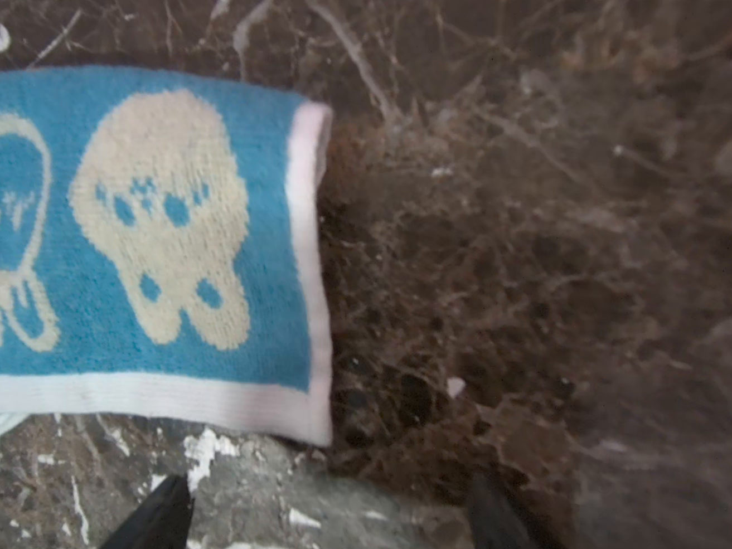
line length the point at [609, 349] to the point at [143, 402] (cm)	12.2
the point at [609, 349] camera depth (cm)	9.1
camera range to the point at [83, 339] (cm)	9.9
